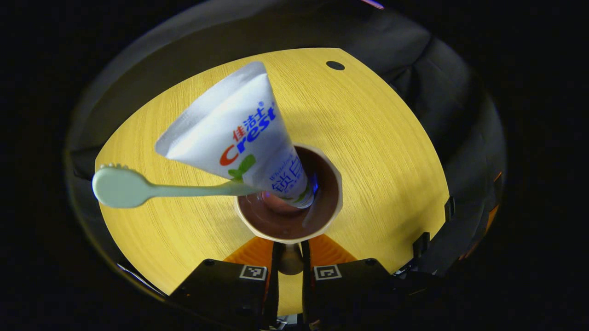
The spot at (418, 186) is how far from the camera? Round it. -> 32 centimeters.
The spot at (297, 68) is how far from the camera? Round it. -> 31 centimeters.
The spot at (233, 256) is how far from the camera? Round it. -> 8 centimeters.
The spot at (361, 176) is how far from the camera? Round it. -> 31 centimeters.
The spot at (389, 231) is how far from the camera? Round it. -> 26 centimeters.
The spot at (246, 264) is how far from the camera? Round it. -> 7 centimeters.
